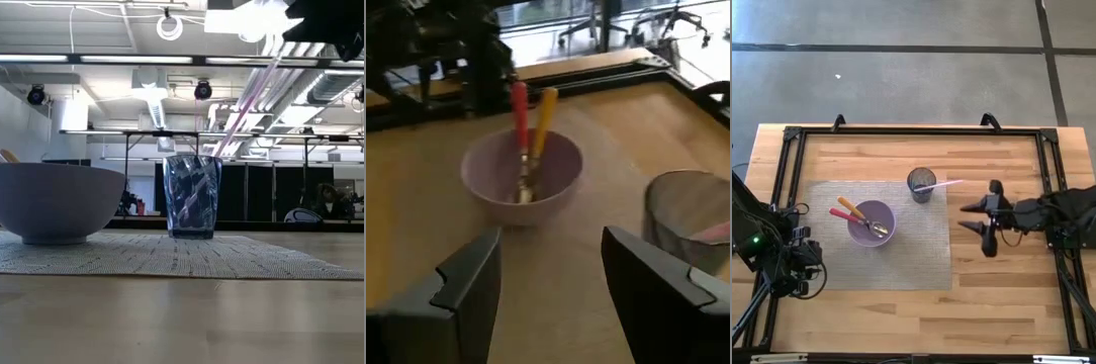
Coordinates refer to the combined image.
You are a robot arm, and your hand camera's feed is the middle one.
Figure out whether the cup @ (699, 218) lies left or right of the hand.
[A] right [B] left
[A] right

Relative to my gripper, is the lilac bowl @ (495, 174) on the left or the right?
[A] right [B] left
[B] left

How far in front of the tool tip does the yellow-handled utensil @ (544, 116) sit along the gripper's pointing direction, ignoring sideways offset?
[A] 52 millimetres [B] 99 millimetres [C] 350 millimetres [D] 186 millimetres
[C] 350 millimetres

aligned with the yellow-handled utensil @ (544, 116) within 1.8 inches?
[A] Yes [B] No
[A] Yes

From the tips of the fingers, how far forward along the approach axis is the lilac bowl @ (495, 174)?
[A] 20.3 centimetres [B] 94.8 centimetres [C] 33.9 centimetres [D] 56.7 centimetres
[C] 33.9 centimetres

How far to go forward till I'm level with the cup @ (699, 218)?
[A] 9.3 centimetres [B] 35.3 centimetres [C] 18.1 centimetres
[C] 18.1 centimetres

